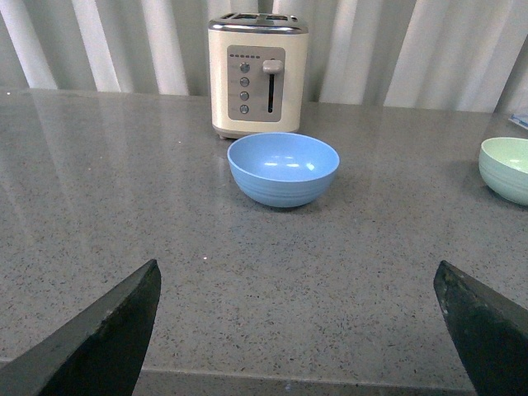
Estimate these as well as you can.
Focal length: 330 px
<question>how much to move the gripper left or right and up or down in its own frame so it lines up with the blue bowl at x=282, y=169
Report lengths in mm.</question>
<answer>right 17mm; down 115mm</answer>
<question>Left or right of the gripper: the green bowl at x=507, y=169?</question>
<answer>right</answer>
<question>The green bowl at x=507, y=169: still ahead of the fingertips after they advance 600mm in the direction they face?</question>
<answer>no</answer>
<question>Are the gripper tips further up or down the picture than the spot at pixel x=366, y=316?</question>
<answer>up</answer>
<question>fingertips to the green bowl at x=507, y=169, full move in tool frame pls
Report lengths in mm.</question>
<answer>right 282mm; down 90mm; forward 278mm</answer>
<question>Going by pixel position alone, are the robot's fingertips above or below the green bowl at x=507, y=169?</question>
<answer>below</answer>
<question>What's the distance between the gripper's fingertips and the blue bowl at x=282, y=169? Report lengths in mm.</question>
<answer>352mm</answer>
